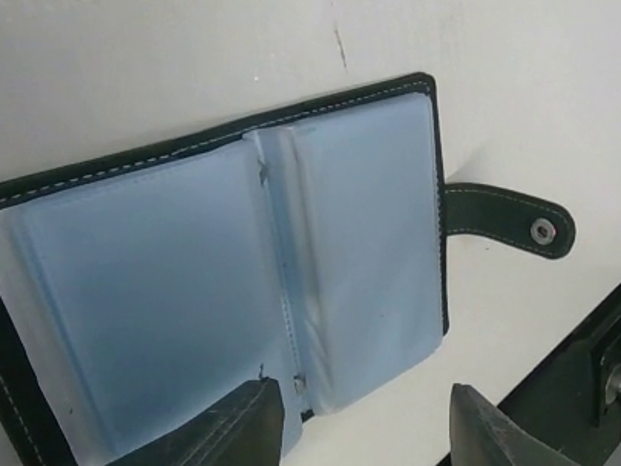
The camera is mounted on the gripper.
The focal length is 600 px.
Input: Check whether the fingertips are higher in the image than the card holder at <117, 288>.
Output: No.
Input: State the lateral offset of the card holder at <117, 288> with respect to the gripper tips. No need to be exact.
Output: It's 6 cm left.
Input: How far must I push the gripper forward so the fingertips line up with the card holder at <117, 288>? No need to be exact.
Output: Around 1 cm forward.
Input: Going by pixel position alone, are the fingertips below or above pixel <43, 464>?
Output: The fingertips appear above pixel <43, 464> in the photo.
